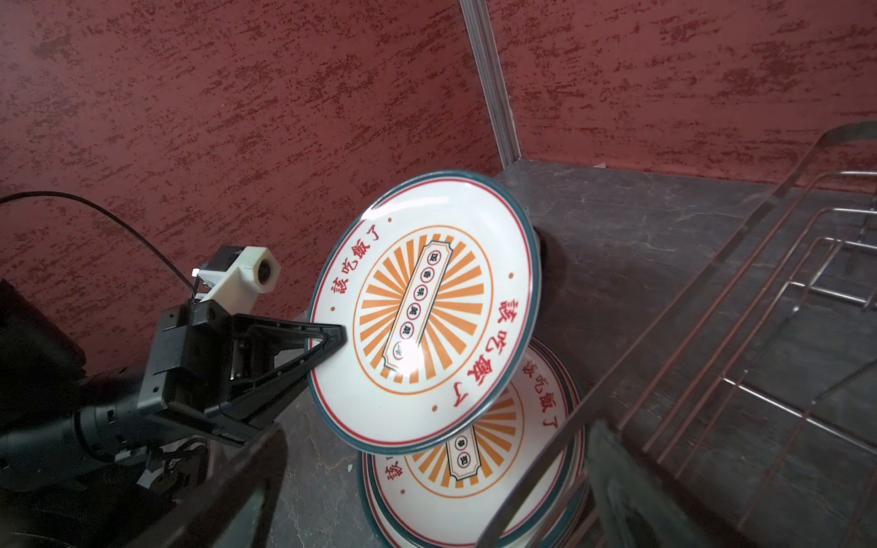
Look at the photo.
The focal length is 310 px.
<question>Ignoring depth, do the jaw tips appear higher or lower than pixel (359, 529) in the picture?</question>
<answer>higher</answer>
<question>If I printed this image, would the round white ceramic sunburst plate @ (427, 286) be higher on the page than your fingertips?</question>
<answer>yes</answer>
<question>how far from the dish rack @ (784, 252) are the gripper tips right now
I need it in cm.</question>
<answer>40.1</answer>
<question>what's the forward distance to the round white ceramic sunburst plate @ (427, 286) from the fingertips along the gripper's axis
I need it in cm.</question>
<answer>12.2</answer>
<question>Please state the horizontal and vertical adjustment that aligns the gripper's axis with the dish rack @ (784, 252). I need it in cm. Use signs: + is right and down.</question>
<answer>34.3, 3.5</answer>
